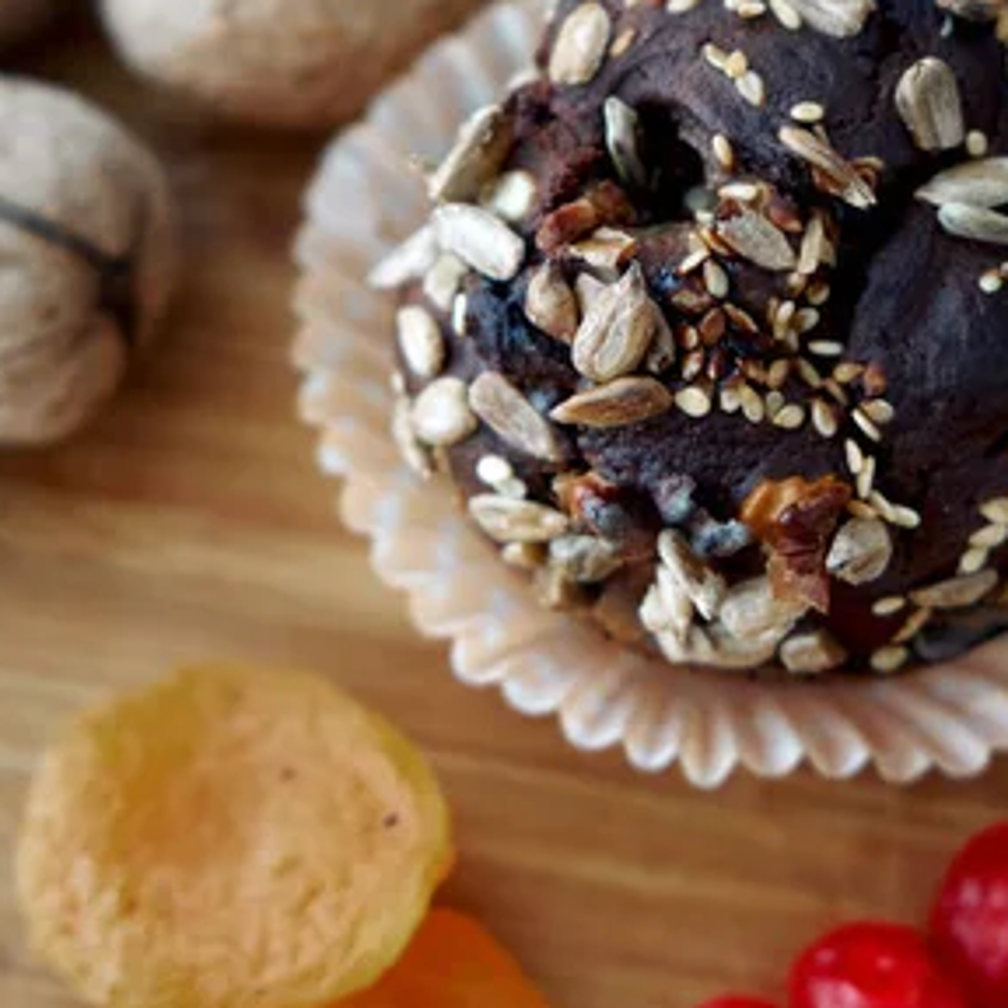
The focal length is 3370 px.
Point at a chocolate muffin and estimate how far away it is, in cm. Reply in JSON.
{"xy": [796, 295], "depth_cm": 27.6}
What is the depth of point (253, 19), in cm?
32.3
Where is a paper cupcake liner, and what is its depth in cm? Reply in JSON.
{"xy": [568, 645], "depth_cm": 30.7}
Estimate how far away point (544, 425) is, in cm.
28.0
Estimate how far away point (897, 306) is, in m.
0.277
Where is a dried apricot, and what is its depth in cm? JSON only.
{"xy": [229, 852], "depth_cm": 29.6}
